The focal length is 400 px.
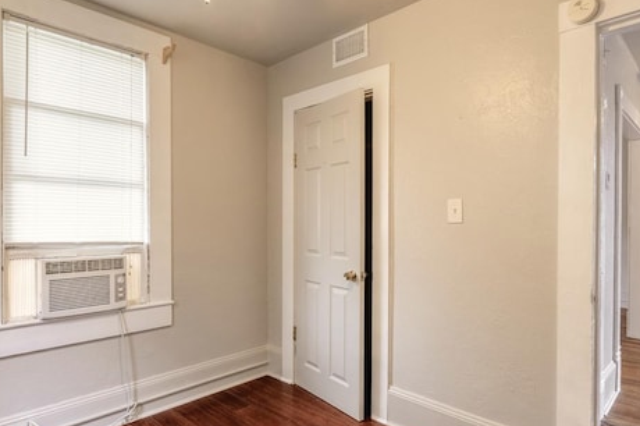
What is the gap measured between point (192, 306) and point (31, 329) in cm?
93

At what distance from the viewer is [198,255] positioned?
2.92 metres

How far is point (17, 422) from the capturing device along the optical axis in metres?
2.16

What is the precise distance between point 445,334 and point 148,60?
8.32ft

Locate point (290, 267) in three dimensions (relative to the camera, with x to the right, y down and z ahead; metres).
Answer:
(-0.22, 0.43, 3.11)

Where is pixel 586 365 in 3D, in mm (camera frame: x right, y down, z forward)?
(1156, 660, 1633)

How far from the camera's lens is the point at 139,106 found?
269 cm

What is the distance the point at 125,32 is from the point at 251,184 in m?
1.29

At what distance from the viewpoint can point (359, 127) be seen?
2.51 metres

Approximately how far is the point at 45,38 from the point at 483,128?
2461mm

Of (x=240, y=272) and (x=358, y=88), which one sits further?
(x=240, y=272)

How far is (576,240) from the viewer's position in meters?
1.67

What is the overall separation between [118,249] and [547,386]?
2.51 meters

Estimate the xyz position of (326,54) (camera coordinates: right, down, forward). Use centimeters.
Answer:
(5, -113, 288)

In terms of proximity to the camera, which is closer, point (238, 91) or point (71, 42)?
point (71, 42)

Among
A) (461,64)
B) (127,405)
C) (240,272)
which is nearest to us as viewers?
(461,64)

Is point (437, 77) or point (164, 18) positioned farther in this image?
point (164, 18)

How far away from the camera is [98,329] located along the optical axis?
2441 millimetres

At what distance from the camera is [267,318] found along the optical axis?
3334 mm

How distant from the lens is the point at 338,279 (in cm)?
265

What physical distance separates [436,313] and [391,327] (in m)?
0.34

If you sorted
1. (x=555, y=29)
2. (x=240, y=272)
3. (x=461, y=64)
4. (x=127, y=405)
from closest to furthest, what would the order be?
(x=555, y=29), (x=461, y=64), (x=127, y=405), (x=240, y=272)

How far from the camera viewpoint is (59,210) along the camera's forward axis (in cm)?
234
